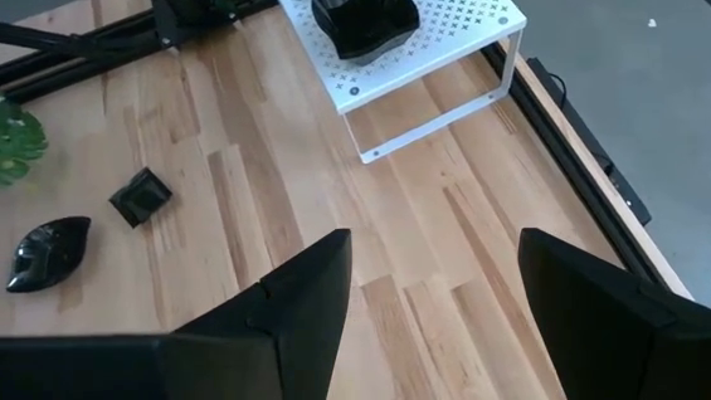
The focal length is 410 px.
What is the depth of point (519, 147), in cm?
51.2
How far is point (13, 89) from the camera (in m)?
0.616
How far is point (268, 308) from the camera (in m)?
0.064
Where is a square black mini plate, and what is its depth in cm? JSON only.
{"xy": [139, 199], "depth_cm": 51.7}
